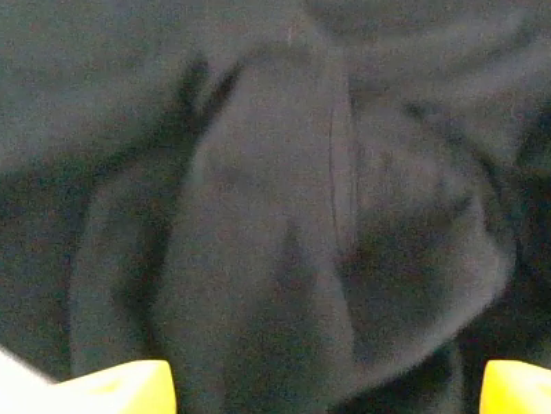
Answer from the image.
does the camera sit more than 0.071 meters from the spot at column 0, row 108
yes
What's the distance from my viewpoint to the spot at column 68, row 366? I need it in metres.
0.156 meters
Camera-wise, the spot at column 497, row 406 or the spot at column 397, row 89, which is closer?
the spot at column 497, row 406
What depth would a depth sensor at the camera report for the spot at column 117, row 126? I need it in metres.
0.168 meters
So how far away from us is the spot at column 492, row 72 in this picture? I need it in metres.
0.182 meters
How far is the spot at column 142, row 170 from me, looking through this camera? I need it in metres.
0.168 meters
